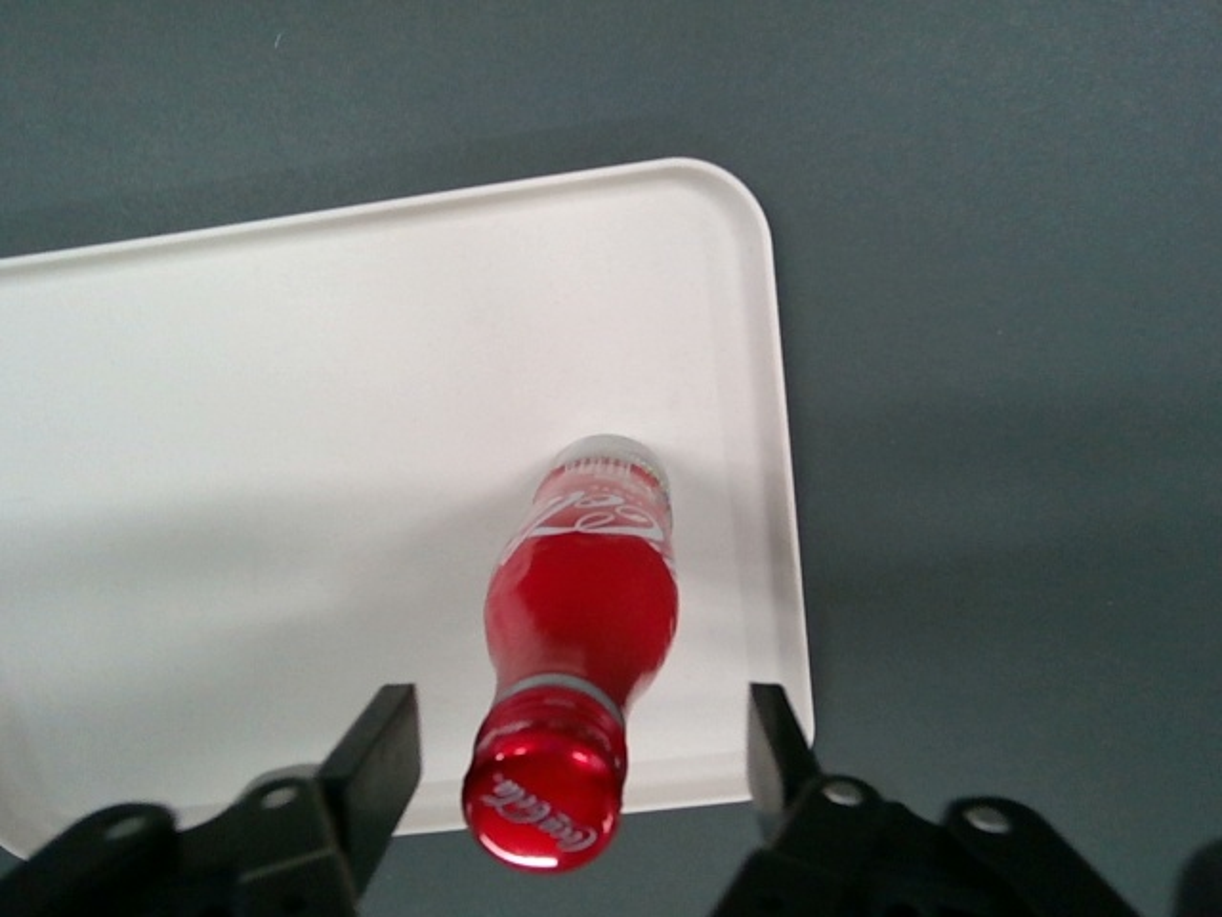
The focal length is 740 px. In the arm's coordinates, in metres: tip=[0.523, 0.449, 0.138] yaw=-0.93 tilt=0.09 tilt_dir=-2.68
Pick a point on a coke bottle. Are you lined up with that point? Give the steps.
Coke bottle: at (577, 595)
Where the gripper would land: (573, 712)
Gap right in the picture ≈ 0.000 m
Gap up in the picture ≈ 0.020 m
Picture right, in the arm's axes = (cos(yaw), sin(yaw)) = (cos(-0.93), sin(-0.93)) = (0.598, -0.802)
Picture up, in the arm's axes = (-sin(yaw), cos(yaw)) = (0.802, 0.598)
Move = gap right × picture right + gap up × picture up = 0.000 × (0.598, -0.802) + 0.020 × (0.802, 0.598) = (0.016, 0.012) m
New position = tip + move = (0.523, 0.449) + (0.016, 0.012) = (0.539, 0.461) m
Distance to move = √(0.016² + 0.012²) = 0.02000 m
Lined up (within 0.02 m)? 0.02000 ≥ 0.02, so no
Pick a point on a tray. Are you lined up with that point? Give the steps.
Tray: at (289, 440)
Where the gripper would land: (573, 712)
Gap right in the picture ≈ -0.127 m
Gap up in the picture ≈ 0.031 m
Picture right, in the arm's axes = (cos(yaw), sin(yaw)) = (cos(-0.93), sin(-0.93)) = (0.598, -0.802)
Picture up, in the arm's axes = (-sin(yaw), cos(yaw)) = (0.802, 0.598)
Move = gap right × picture right + gap up × picture up = -0.127 × (0.598, -0.802) + 0.031 × (0.802, 0.598) = (-0.051, 0.120) m
New position = tip + move = (0.523, 0.449) + (-0.051, 0.120) = (0.472, 0.569) m
Distance to move = √((-0.051)² + 0.120²) = 0.130 m
Lined up (within 0.02 m)? 0.130 ≥ 0.02, so no
